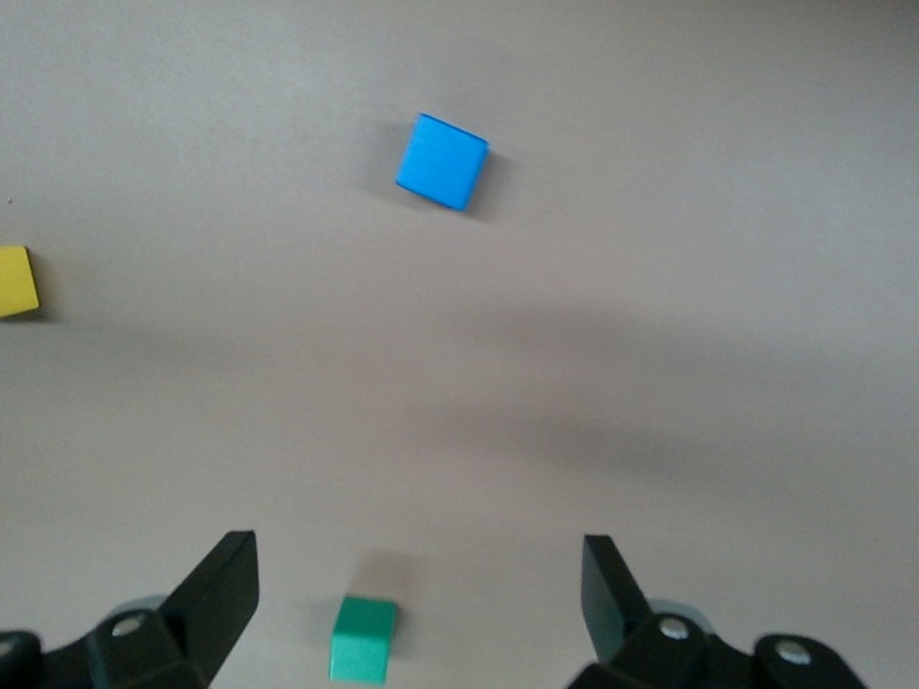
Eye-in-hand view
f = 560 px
Question: Sweeping your gaze up the frame from its lower edge, which would you notice first, the green cube near 365,638 or the yellow cube near 13,282?
Answer: the green cube

Question: Trimming the picture strip by strip from its bottom, does the yellow cube near 13,282 survive longer than the blue cube near 444,160?
Answer: no

Question: Printing this photo line by line beginning at the top, would the green cube near 365,638 start printing later than the blue cube near 444,160?
Answer: yes

Question: If you cropped inward from the left edge of this photo, which would be cut off first, the blue cube near 444,160 or the yellow cube near 13,282?
Answer: the yellow cube

